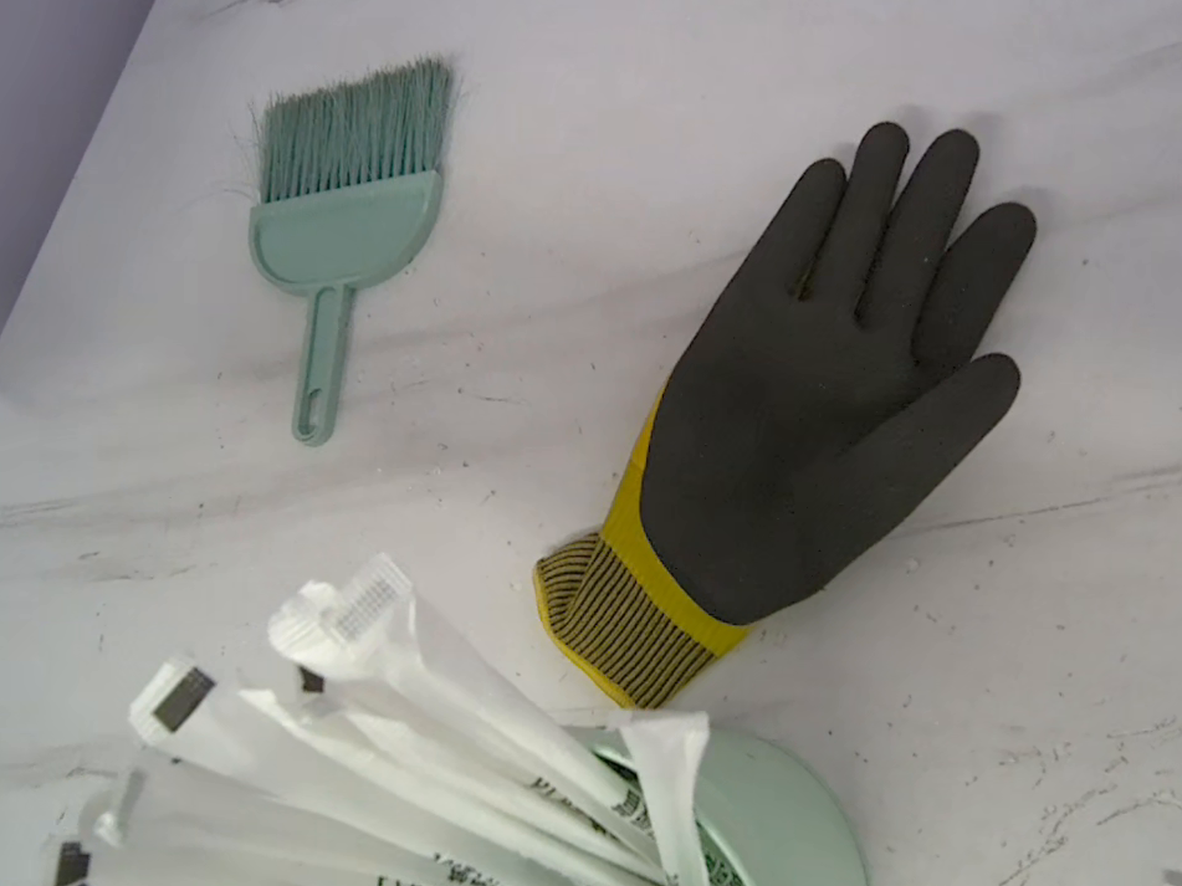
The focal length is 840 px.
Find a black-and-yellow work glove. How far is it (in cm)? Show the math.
Pixel: (832, 395)
Edges: (625, 703), (960, 210)
Span in the image = √((960 − 625)² + (703 − 210)²) = 596 px
Real span ≈ 21.3 cm
Depth = focal length × real span / span in the image = 840 × 21.3 / 596 = 30.0 cm
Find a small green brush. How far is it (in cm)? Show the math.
Pixel: (351, 142)
Edges: (317, 445), (361, 80)
Span in the image = √((361 − 317)² + (445 − 80)²) = 368 px
Real span ≈ 19.1 cm
Depth = focal length × real span / span in the image = 840 × 19.1 / 368 = 43.6 cm
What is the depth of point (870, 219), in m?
0.32
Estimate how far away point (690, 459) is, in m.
0.33
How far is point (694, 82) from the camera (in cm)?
38.9
